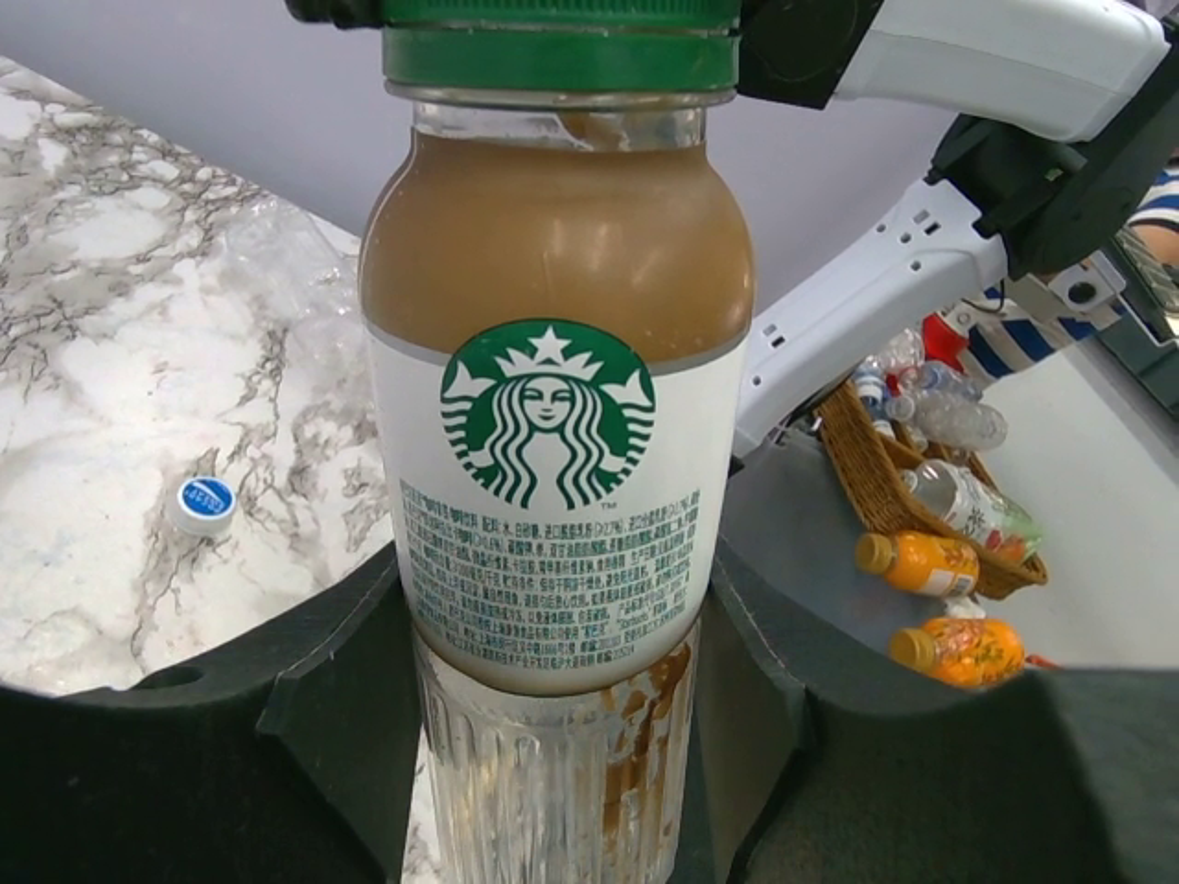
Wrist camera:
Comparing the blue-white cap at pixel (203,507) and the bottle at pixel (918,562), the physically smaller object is the blue-white cap.
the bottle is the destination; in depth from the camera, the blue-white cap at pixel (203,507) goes farther
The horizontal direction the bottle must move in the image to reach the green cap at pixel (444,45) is left.
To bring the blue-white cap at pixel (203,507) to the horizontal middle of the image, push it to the right.
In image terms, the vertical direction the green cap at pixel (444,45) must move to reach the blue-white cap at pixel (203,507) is down.
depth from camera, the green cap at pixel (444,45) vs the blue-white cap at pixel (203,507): closer
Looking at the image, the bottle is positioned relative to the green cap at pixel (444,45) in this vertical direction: down.
